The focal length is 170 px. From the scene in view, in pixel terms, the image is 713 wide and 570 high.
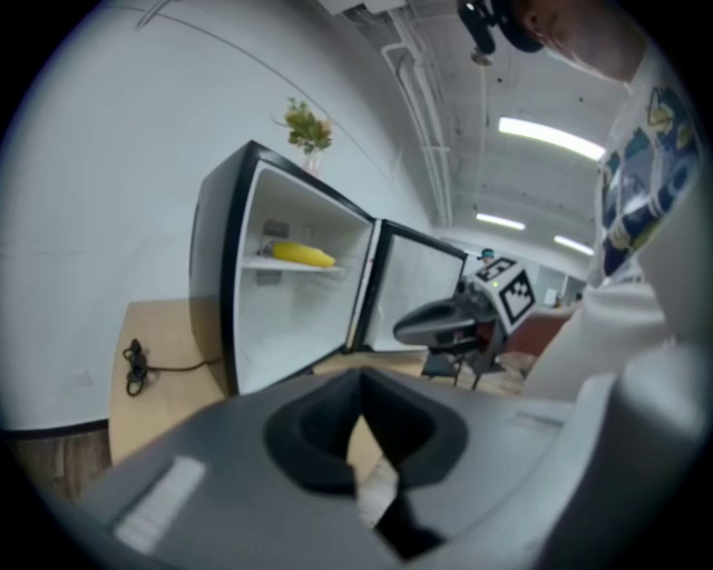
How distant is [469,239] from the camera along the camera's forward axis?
4.061 meters

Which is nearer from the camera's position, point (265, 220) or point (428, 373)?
point (265, 220)

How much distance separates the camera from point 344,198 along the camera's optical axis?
36.6 centimetres

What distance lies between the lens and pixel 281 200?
36.0 centimetres

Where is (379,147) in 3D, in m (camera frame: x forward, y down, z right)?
(1.532, -1.525, 0.236)

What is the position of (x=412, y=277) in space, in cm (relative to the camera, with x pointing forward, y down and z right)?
(55.8, -2.8, 18.8)

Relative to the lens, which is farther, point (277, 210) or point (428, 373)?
point (428, 373)

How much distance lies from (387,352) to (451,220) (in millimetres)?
4826

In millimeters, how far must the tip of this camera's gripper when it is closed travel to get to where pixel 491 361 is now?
210

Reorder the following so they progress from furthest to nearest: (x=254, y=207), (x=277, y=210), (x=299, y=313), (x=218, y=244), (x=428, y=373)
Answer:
(x=428, y=373) > (x=299, y=313) > (x=277, y=210) > (x=254, y=207) > (x=218, y=244)

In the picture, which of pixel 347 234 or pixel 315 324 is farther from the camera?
pixel 315 324

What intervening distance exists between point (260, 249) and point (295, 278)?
0.174 metres

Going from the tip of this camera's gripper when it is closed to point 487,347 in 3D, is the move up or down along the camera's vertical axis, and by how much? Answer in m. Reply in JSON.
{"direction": "down", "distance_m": 0.024}

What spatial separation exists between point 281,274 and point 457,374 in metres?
1.469

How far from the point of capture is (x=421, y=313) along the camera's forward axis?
246 mm

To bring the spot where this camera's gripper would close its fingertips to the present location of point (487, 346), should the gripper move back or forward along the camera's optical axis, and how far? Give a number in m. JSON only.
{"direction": "forward", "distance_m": 0.063}

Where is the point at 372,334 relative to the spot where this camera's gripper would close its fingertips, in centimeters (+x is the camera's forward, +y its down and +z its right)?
(42.9, 10.7, 4.1)

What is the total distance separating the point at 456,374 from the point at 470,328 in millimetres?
1359

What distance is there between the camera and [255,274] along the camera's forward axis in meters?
0.441

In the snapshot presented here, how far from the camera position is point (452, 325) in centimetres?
19.1

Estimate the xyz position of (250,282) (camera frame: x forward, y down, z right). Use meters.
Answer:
(0.429, -0.011, -0.305)

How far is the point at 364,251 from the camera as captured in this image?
517 mm

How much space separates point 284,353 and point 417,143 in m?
3.479

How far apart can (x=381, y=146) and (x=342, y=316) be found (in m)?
1.977

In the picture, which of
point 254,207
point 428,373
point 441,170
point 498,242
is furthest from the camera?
point 498,242

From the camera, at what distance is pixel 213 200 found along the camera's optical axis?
22.5cm

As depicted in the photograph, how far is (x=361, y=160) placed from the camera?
137.0 cm
